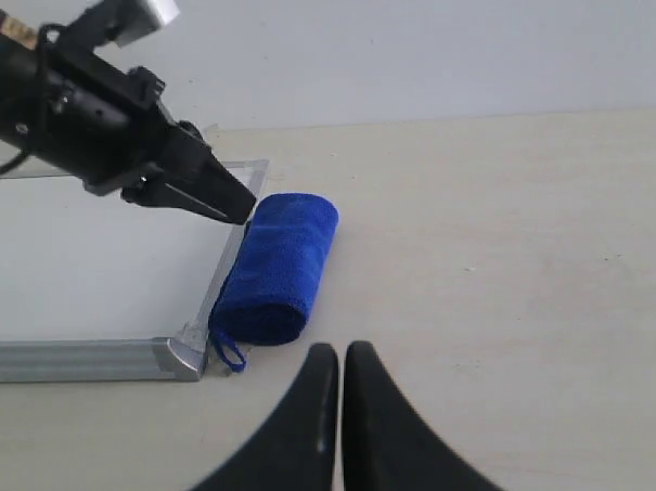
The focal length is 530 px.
> How deep is the square whiteboard at (99,261) relative to the fingertips, in the gripper's pointing direction? (Unit: inches)
13.1 in
> Align with the square whiteboard at (99,261): left or right?
left
